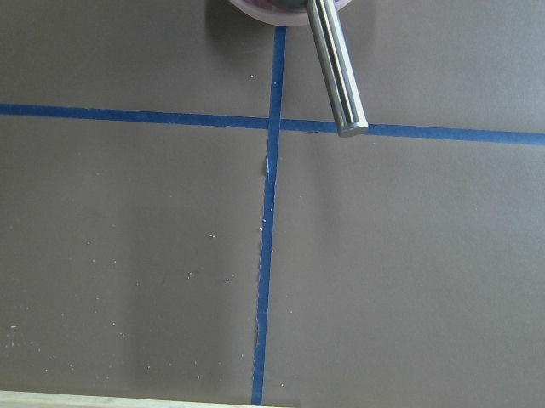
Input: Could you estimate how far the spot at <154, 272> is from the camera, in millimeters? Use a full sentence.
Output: Looking through the camera, the spot at <154, 272> is about 360 mm away.
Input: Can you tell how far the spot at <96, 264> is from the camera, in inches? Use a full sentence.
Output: The depth of the spot at <96, 264> is 14.2 in.
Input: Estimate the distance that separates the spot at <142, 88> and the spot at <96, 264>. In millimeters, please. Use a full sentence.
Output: The real-world distance between the spot at <142, 88> and the spot at <96, 264> is approximately 166 mm.
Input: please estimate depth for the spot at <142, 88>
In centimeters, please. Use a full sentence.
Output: From the lens, the spot at <142, 88> is about 35.5 cm away.
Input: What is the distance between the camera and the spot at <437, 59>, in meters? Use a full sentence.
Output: The z-distance from the camera to the spot at <437, 59> is 0.347 m.
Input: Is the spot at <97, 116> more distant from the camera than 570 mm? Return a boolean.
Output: false
